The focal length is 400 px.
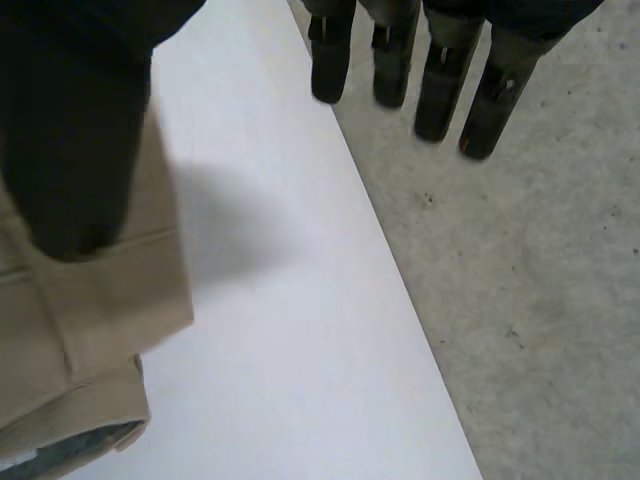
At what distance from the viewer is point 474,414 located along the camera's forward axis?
1.725ft

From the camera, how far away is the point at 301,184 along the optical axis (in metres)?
0.38

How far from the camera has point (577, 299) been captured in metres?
0.46

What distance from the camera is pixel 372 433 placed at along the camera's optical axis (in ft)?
1.03

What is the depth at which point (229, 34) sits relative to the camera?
1.205 feet

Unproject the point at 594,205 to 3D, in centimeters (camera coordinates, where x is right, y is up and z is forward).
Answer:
(31.9, 3.6, 44.9)

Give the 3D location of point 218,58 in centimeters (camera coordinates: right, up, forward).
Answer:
(-8.3, 15.1, 33.2)

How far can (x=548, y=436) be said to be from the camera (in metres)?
0.49

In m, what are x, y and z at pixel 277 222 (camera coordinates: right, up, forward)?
(-0.031, 0.011, 0.313)

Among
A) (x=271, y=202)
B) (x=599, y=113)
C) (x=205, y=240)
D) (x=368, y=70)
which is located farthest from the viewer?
(x=368, y=70)

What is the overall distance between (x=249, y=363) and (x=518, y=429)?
0.44 meters

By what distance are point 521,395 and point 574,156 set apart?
302 millimetres

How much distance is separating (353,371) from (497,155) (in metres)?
0.33

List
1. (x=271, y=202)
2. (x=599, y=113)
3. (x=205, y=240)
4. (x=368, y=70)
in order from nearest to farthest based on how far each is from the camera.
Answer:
(x=205, y=240) → (x=271, y=202) → (x=599, y=113) → (x=368, y=70)

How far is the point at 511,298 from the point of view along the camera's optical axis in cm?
49.5

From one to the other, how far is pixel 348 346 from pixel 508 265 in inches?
10.74

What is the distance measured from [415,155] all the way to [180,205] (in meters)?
0.38

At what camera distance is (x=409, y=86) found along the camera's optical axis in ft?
1.74

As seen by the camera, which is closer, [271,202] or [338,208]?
[271,202]

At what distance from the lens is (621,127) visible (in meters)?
0.43

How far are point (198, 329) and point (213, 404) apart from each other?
0.124ft

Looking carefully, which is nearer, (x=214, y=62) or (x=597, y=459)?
(x=214, y=62)
